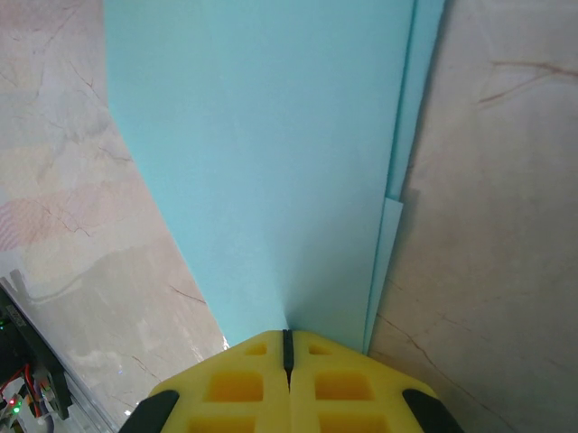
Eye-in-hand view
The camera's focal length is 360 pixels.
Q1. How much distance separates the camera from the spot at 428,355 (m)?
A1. 0.069 m.

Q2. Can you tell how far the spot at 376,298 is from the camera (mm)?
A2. I'd say 73 mm.

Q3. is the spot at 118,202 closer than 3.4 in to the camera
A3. No.

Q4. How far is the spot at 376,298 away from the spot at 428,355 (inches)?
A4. Best guess: 0.6 in.

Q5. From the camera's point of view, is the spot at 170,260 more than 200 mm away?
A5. No.

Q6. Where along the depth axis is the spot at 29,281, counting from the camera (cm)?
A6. 29.7 cm or so.

